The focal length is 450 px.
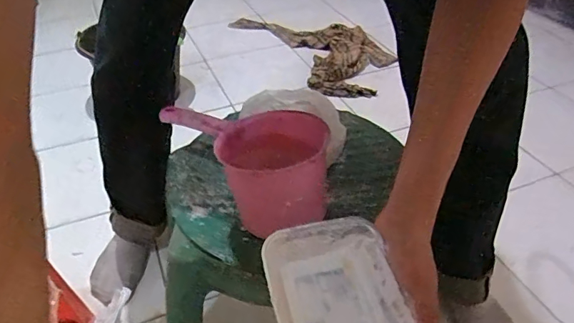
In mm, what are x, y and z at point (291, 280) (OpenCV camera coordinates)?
(5, 119, 453)

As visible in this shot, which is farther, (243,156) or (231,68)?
(231,68)

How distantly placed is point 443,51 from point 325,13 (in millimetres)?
1687

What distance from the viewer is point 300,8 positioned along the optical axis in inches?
82.41

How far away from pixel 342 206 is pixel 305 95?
218 mm

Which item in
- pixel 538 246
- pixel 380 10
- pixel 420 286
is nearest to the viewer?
pixel 420 286

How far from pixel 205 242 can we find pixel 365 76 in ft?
3.059

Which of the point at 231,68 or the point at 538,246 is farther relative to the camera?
the point at 231,68

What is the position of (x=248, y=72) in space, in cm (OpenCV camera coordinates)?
(-13.4, -31.2, 158.8)

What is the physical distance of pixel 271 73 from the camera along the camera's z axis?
1613 millimetres

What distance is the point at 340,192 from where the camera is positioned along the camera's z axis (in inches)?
25.14

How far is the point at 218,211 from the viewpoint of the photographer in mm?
624

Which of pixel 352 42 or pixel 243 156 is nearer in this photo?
pixel 243 156

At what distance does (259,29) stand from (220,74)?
0.786ft

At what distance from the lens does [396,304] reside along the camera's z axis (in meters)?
0.416

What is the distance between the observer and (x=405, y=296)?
412 millimetres

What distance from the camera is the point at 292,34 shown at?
62.39 inches

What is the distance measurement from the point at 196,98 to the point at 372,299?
3.562 feet

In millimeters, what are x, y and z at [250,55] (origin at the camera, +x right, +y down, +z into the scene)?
(-128, -375, 1603)

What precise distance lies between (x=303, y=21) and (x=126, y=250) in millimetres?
1516

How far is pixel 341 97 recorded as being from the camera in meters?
1.324

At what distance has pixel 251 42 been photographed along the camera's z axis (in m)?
1.618

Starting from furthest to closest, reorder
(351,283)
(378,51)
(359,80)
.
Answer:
1. (378,51)
2. (359,80)
3. (351,283)
